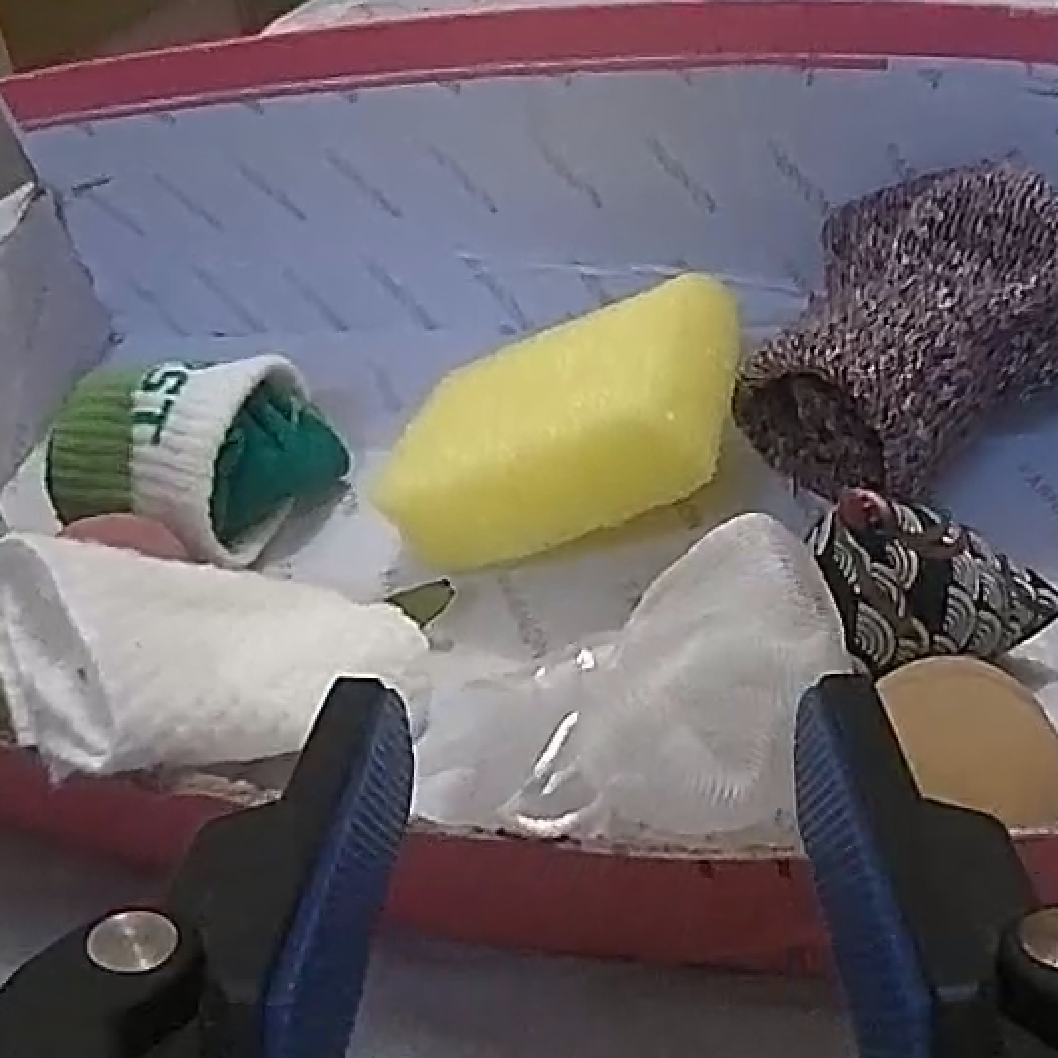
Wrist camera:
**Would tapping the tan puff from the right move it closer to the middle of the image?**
Yes

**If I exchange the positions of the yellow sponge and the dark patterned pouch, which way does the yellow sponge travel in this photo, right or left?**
Right

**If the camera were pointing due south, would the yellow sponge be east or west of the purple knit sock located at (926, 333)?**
East

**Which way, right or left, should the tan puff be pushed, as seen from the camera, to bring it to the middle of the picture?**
Left

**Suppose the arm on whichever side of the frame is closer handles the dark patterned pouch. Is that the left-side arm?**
No

